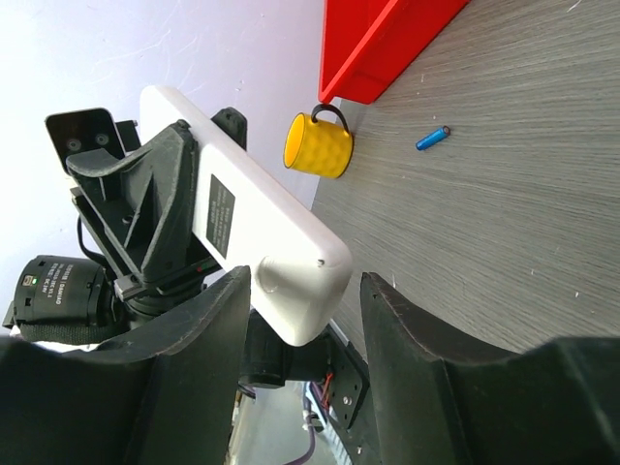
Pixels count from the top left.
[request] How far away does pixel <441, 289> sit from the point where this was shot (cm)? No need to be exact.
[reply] That's 35 cm.
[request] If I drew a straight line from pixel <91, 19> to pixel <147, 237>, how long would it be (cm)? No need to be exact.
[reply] 56 cm or so.
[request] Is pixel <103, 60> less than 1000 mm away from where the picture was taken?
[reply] Yes.
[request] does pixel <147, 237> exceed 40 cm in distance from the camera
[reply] No.
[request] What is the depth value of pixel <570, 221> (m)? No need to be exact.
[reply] Estimated at 0.25 m.
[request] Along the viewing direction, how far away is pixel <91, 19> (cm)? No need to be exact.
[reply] It's 57 cm away.
